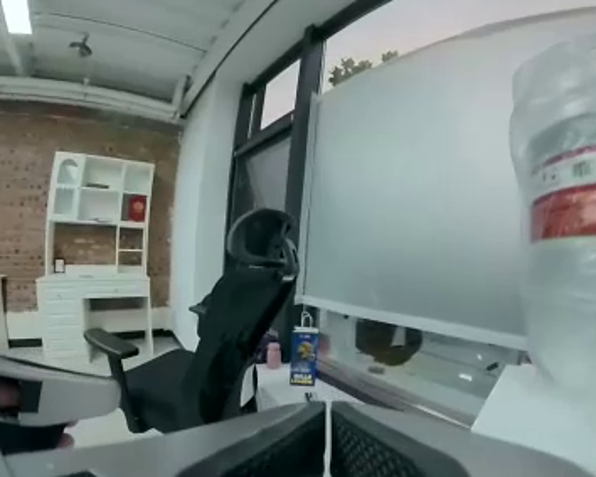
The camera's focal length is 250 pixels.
From the camera, how far is point (307, 132)? (Unit: feet) 4.9 feet
Is point (494, 236) more remote from the camera than point (128, 336)? Answer yes or no. no
How far into the scene is point (221, 68), counting from the camera? (Unit: feet) 6.7 feet
Please estimate how far point (426, 71) lies from point (271, 115). (Unit: feet) 4.4 feet
Looking at this photo, what's the depth of point (271, 115)? (Unit: feet) 6.6 feet
Range to point (489, 391)? (Unit: feet) 2.1 feet
Based on this photo, what's the distance between point (307, 132) and point (128, 336)? (Unit: feet) 9.0 feet
depth from camera for point (426, 71)
(Unit: feet) 3.1 feet
